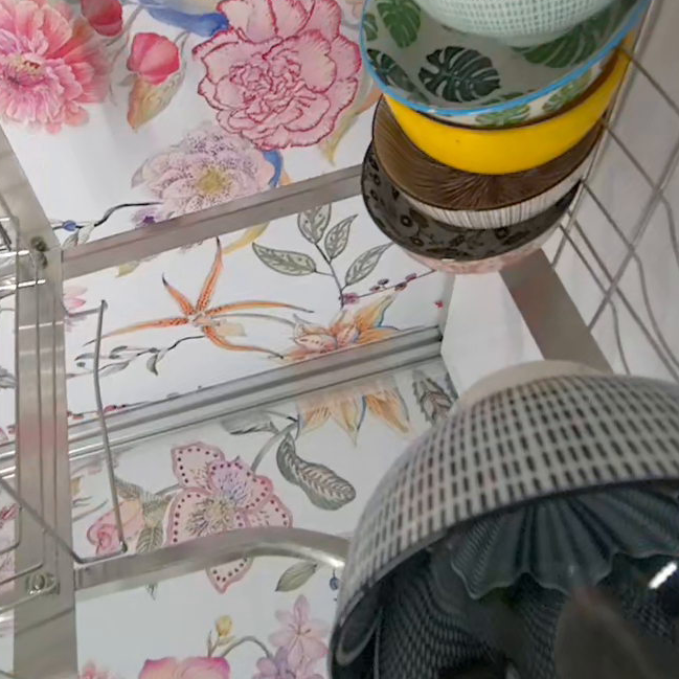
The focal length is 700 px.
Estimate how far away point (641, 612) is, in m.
0.175
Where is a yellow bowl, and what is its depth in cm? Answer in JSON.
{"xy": [517, 149], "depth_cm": 30.1}
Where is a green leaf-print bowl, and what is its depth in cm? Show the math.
Pixel: (469, 80)
Edges: (364, 45), (613, 51)
Size in pixels = √((613 - 364)² + (51 - 45)²) = 249 px
True size ≈ 10.4 cm
Distance from the camera = focal length × true size / size in pixels = 700 × 10.4 / 249 = 29.2 cm
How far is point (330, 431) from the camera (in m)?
0.865
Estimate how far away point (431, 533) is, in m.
0.119
